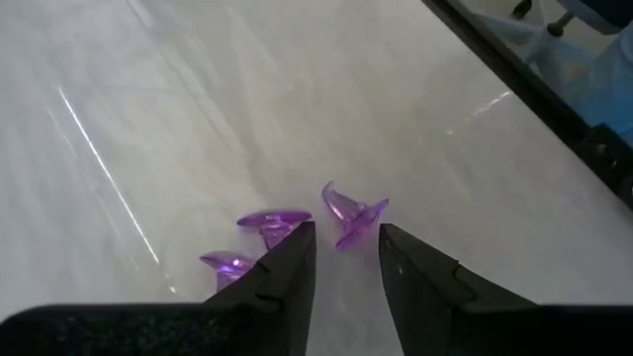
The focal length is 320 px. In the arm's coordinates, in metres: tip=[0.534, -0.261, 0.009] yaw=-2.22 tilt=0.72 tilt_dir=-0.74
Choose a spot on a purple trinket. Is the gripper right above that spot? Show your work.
Purple trinket: pixel (345, 222)
Where the gripper would land: (348, 237)
Error right in the image ≈ -0.001 m
Error up in the image ≈ 0.004 m
Image right, in the arm's axes = (cos(yaw), sin(yaw)) = (cos(-2.22), sin(-2.22)) = (-0.605, -0.797)
Image up, in the arm's axes = (-sin(yaw), cos(yaw)) = (0.797, -0.605)
Move = error right × image right + error up × image up = -0.001 × (-0.605, -0.797) + 0.004 × (0.797, -0.605) = (0.004, -0.002) m
Goal = tip + move = (0.534, -0.261) + (0.004, -0.002) = (0.538, -0.263) m
Length of the move = √(0.004² + (-0.002)²) = 0.004 m
Lined up (within 0.02 m)? 0.004 < 0.02, so yes
